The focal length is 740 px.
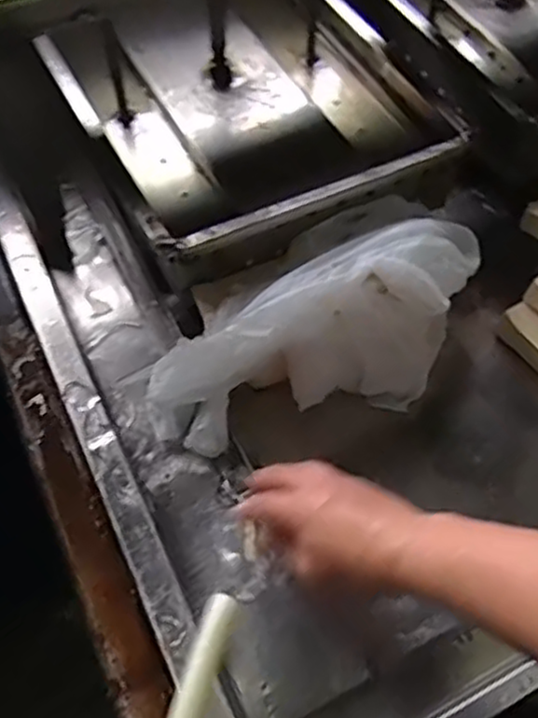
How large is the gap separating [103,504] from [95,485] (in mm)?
19

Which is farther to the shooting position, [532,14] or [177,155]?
[532,14]

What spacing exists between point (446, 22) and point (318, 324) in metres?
0.514

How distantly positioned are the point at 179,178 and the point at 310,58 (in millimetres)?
250

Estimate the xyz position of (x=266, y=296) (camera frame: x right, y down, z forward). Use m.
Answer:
(-0.002, -0.057, 0.672)

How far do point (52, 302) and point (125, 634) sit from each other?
345mm

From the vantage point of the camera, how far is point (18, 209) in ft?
2.787

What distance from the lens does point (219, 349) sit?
66.2 cm

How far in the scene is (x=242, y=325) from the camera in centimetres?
65.3

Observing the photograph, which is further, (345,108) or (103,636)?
(345,108)

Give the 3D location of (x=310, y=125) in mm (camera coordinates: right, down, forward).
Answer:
(45, -251, 782)

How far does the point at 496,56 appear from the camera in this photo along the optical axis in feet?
2.960

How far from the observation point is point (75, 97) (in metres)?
0.774

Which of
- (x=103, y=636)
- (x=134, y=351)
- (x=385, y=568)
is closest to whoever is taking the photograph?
(x=385, y=568)

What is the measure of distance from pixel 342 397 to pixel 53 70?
47.0 cm

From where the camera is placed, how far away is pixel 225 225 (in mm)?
681

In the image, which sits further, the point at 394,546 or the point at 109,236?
the point at 109,236

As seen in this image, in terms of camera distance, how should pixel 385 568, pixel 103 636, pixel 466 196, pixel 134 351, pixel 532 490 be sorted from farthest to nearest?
pixel 466 196
pixel 134 351
pixel 532 490
pixel 103 636
pixel 385 568

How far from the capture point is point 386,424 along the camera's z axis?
2.369 feet

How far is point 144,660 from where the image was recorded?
61.2cm

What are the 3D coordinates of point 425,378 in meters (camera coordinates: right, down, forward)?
(0.154, 0.019, 0.716)

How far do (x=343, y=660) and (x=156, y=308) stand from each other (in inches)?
15.83

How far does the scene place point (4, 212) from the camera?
2.791 ft
